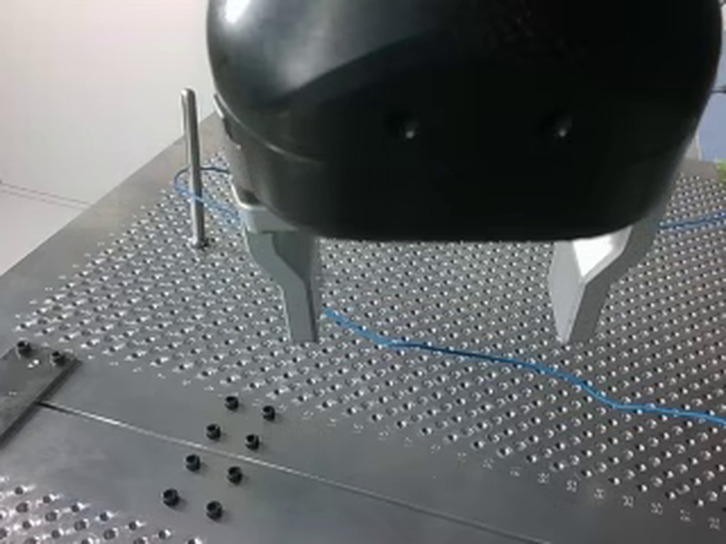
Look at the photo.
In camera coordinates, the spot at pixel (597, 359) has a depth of 60.4 cm.
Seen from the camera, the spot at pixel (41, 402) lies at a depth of 51.0 cm.
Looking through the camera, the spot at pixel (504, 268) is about 71.2 cm away.
